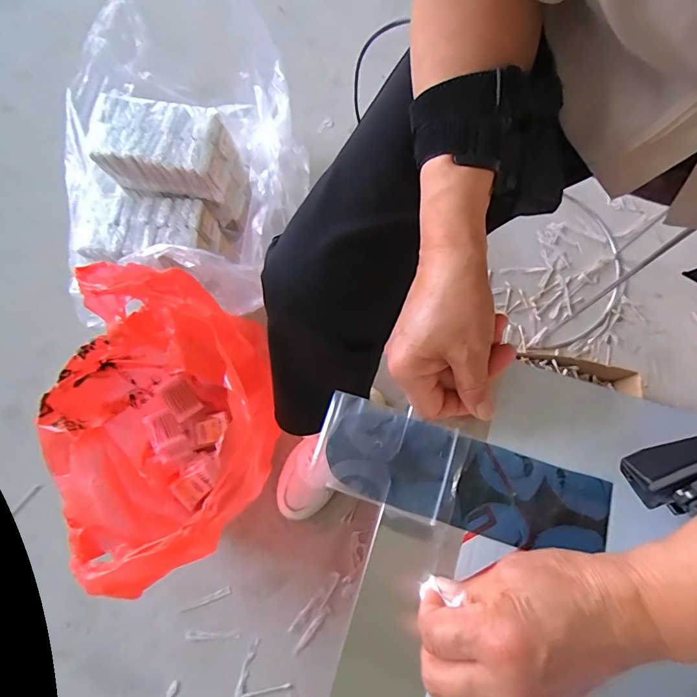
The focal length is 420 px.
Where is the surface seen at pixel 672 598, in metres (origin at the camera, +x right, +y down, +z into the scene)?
(0.155, 0.120, 0.201)

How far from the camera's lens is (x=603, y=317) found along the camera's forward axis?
30.77 inches

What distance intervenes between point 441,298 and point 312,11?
1184 millimetres

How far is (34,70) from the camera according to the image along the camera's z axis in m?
1.087

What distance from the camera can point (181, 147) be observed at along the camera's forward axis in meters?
0.649

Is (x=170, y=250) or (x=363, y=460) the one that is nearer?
(x=363, y=460)

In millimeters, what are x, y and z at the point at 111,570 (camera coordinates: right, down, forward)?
(-247, 230, 436)

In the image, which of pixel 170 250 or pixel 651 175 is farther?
pixel 170 250

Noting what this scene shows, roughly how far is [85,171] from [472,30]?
2.204ft

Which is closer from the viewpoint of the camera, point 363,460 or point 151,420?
point 363,460

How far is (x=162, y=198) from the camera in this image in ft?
2.321

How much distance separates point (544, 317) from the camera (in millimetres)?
792

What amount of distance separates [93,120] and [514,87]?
0.683 meters

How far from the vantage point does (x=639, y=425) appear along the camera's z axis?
297 millimetres

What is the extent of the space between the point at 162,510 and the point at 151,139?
59.0 centimetres

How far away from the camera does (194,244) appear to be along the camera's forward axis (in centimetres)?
70.2

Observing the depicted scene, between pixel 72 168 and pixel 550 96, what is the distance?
0.713m

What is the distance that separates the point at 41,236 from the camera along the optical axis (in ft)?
2.983

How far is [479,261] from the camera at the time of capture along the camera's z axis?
254 millimetres

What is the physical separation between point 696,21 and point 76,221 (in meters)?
0.787

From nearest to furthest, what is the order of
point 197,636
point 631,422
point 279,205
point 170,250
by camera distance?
point 631,422
point 170,250
point 279,205
point 197,636

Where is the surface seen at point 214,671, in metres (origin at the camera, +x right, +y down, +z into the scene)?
(-0.212, 0.512, 0.665)

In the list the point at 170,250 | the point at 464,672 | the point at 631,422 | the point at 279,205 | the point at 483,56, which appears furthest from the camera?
the point at 279,205
